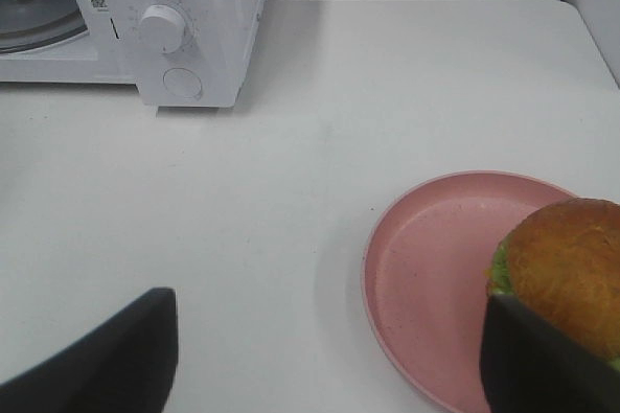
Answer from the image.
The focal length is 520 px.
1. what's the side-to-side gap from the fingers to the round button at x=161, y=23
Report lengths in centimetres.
left by 13.5 cm
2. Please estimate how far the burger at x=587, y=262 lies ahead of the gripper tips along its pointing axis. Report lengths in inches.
6.3 in
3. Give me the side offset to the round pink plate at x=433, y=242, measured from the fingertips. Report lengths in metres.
right by 0.086 m
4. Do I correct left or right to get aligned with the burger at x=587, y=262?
right
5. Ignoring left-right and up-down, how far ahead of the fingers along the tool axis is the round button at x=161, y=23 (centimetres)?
35.5 cm
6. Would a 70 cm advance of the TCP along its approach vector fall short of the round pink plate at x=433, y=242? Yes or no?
no
